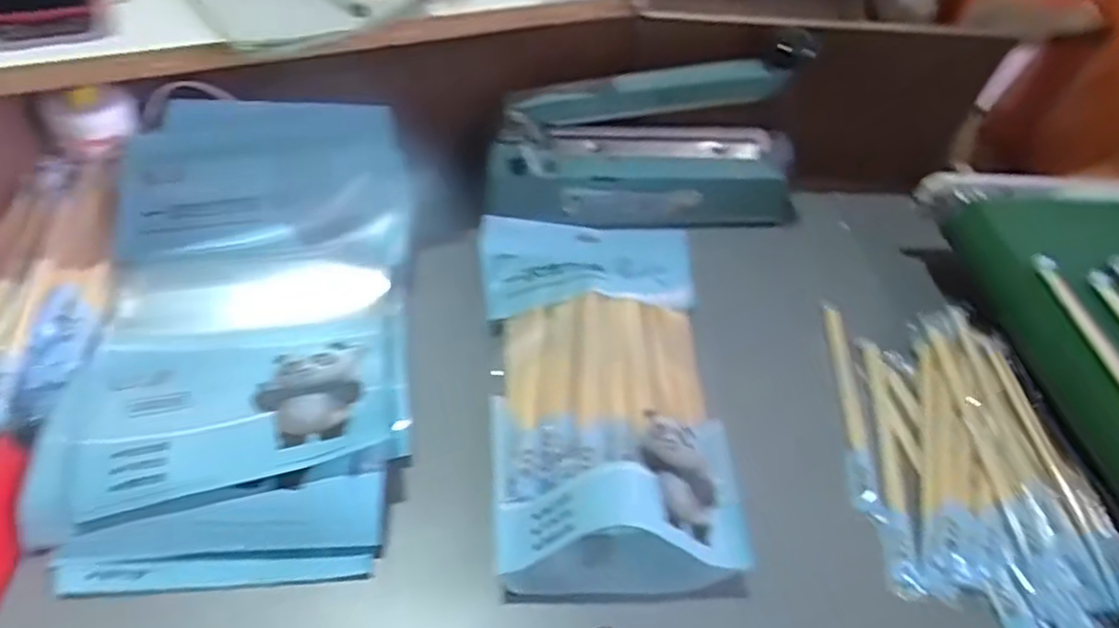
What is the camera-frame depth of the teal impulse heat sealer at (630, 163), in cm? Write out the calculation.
Edges: (487, 157), (792, 153)
True span across the line of sight ≈ 28.1 cm
Apparent span = sqrt((792 - 487)^2 + (157 - 153)^2) = 305 px
Focal length ≈ 670 px
Distance = focal length * true span / apparent span = 670 * 28.1 / 305 = 61.7 cm
